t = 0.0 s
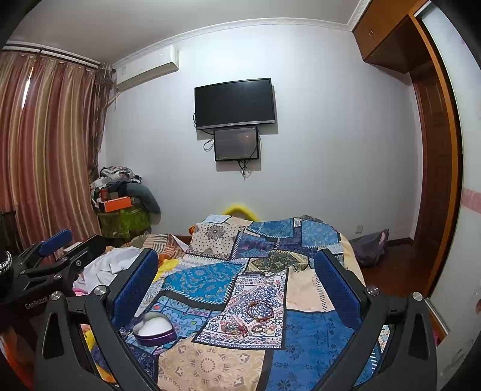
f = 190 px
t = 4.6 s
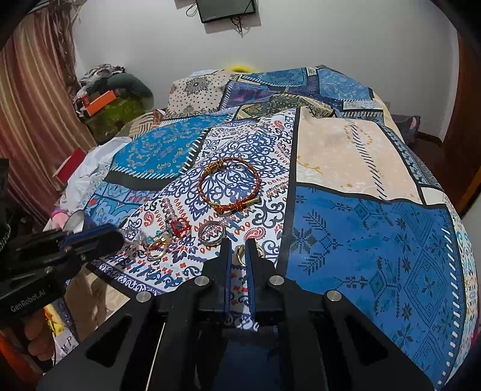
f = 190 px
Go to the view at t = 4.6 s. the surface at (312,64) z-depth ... 1.0 m
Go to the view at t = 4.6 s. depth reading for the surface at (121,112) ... 1.3 m
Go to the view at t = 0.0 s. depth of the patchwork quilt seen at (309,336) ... 0.3 m
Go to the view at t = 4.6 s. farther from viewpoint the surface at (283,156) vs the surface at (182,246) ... the surface at (283,156)
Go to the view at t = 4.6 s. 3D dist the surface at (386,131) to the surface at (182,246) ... 0.4 m
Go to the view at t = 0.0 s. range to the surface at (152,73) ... 1.6 m
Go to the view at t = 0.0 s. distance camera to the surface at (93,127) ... 1.6 m
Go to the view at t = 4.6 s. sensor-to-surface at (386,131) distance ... 0.2 m
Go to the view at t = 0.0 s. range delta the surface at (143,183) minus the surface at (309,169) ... 0.3 m
